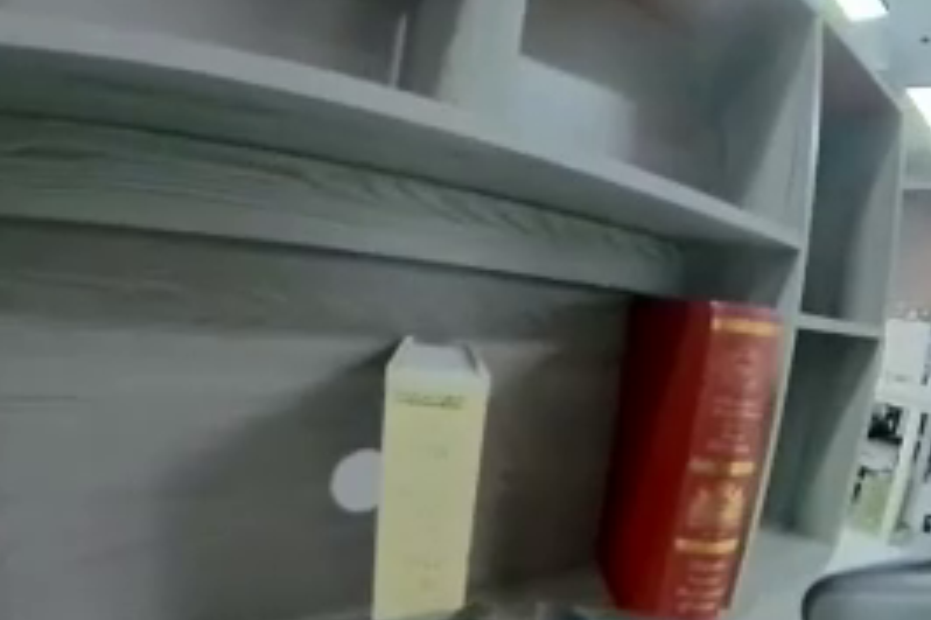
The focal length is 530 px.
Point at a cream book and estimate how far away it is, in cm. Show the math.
Position in the image: (435, 383)
Edges: (382, 477), (476, 484)
Span in pixels = √((476 - 382)² + (484 - 477)²) = 94 px
True span ≈ 4.3 cm
Depth = focal length · true span / span in pixels = 530 · 4.3 / 94 = 24.2 cm
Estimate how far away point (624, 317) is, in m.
0.482
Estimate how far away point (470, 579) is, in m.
0.430
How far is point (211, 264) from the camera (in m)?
0.279
